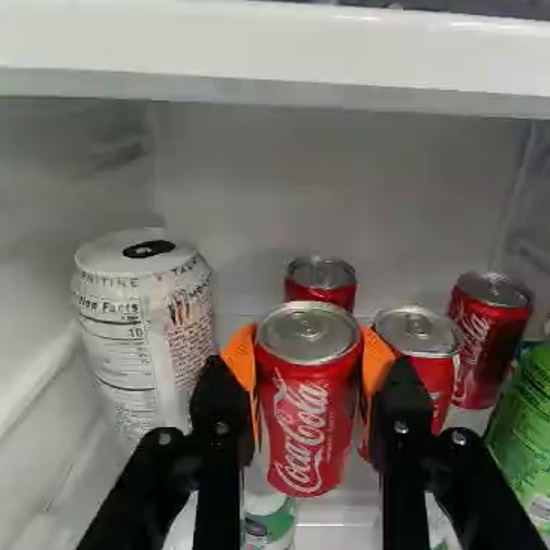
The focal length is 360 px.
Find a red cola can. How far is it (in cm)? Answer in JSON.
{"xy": [310, 339], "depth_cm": 14.5}
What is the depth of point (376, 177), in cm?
37.6
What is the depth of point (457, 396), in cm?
28.8
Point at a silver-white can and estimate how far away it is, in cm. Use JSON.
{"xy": [140, 285], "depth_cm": 15.6}
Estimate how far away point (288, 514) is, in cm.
25.3
